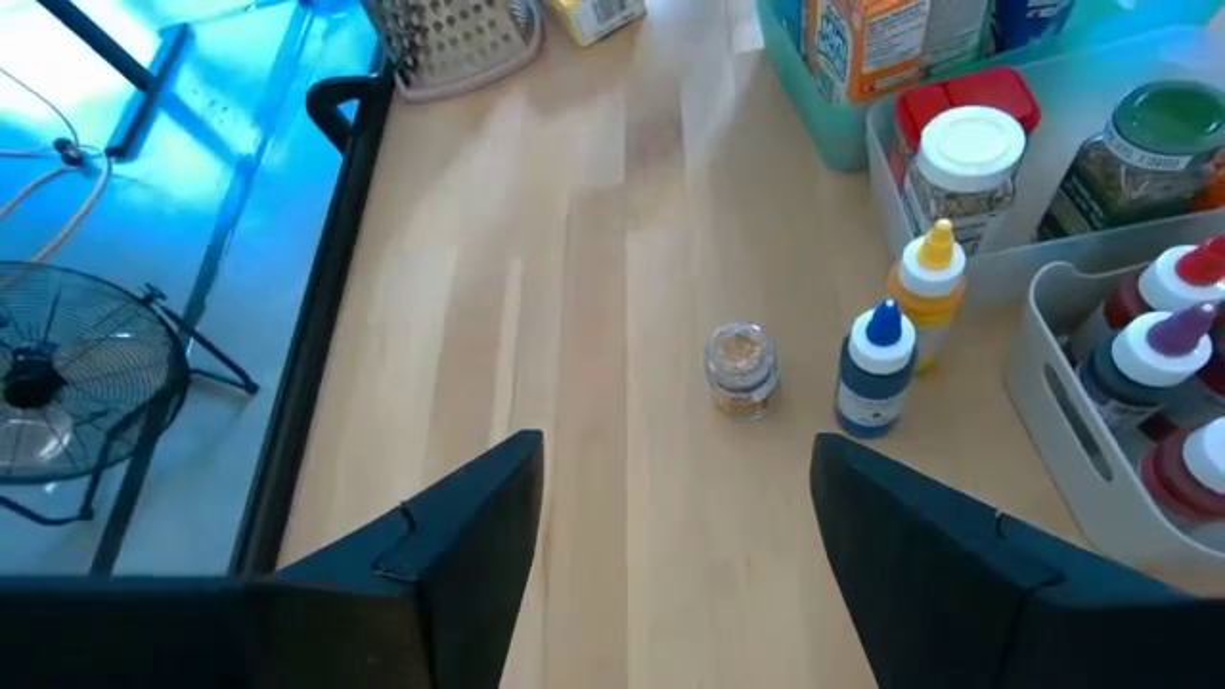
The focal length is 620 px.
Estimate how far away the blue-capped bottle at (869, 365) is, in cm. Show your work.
Actual size ≈ 3.2 cm
Endpoints: (840, 358), (911, 375)
Apparent size = sqrt((911 - 840)^2 + (375 - 358)^2) = 73 px
Depth = focal length * actual size / apparent size = 620 * 3.2 / 73 = 27.2 cm
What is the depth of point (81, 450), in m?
1.473
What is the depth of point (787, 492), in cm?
34.7
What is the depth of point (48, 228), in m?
2.248
